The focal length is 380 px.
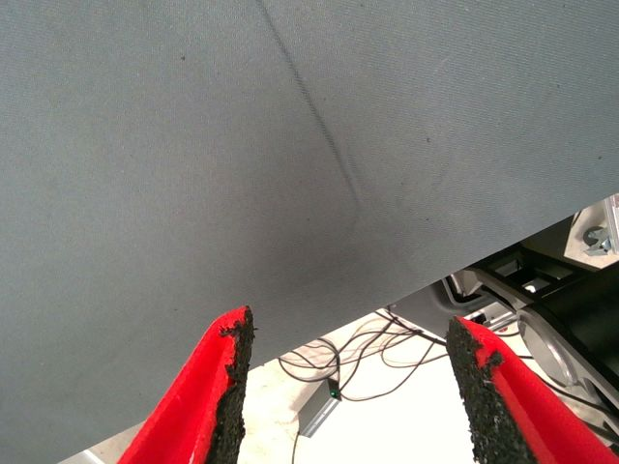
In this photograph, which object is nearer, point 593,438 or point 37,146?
point 593,438

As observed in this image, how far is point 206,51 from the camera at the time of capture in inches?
6.80

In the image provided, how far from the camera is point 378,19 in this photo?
0.581 ft

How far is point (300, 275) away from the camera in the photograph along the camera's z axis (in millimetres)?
221

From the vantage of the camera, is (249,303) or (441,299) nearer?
(249,303)

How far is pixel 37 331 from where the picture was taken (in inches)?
8.40

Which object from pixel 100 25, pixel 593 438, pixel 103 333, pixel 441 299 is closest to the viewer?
pixel 593 438

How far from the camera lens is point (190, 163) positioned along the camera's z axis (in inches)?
7.50

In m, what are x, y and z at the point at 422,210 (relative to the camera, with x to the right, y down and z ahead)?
(0.061, -0.015, 0.216)

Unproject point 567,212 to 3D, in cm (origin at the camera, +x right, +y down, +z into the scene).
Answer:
(15.4, -1.5, 22.9)

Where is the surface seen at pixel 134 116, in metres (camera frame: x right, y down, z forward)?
(-0.087, -0.057, 0.179)

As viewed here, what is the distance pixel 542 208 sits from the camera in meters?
0.226

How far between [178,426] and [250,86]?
15.7cm

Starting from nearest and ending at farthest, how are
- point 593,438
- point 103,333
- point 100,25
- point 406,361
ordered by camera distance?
point 593,438 → point 100,25 → point 103,333 → point 406,361

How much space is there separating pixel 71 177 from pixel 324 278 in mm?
144

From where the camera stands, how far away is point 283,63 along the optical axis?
0.586 feet

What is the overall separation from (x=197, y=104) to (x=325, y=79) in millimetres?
63

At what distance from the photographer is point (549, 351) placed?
18.73 inches

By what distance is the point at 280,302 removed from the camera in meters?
0.226

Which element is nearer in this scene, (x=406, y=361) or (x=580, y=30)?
(x=580, y=30)

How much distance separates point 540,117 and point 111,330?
271mm

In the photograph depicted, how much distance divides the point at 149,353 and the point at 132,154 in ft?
0.392

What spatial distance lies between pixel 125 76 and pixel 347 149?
112 millimetres
